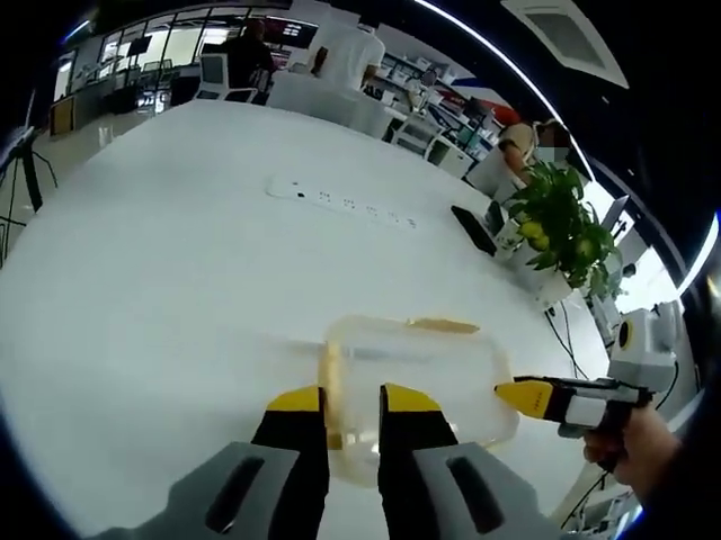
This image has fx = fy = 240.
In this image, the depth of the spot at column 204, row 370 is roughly 15.1cm.
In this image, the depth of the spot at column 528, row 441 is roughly 22.0cm.
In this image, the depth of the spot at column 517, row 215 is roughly 54.2cm.
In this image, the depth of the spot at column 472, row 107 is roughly 294.5cm.
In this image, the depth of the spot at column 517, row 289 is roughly 49.1cm.
